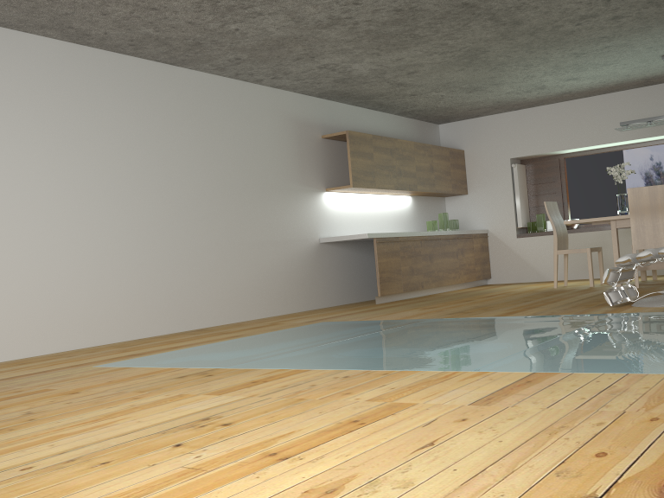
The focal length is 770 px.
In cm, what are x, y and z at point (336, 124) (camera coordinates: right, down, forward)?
(6, -151, 927)

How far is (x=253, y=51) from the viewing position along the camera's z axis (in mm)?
6868

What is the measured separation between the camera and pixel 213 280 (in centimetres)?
736

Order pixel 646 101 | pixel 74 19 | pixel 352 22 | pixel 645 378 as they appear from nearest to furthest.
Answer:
pixel 645 378 → pixel 74 19 → pixel 352 22 → pixel 646 101

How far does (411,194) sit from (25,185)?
19.1 ft

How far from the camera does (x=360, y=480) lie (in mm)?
1817

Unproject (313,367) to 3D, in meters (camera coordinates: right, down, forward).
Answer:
(-0.09, 0.59, 3.84)

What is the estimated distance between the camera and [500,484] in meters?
1.69

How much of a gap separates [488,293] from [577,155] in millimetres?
3073

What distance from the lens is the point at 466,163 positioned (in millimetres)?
11272

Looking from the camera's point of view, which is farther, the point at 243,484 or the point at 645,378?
the point at 645,378

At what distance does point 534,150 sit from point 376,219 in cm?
262

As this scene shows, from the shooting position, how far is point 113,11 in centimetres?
559

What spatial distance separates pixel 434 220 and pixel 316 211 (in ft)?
9.48

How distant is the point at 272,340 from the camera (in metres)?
5.45

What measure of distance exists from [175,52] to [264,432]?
16.4 ft

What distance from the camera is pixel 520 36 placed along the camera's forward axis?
7.01 metres

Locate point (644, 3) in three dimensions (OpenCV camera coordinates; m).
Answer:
(2.60, -2.04, 6.29)

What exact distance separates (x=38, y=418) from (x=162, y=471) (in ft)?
3.99

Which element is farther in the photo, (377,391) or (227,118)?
(227,118)

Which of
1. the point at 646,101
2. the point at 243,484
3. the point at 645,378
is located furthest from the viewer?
the point at 646,101

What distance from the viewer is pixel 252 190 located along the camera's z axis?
792 cm

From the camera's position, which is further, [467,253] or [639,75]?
[467,253]
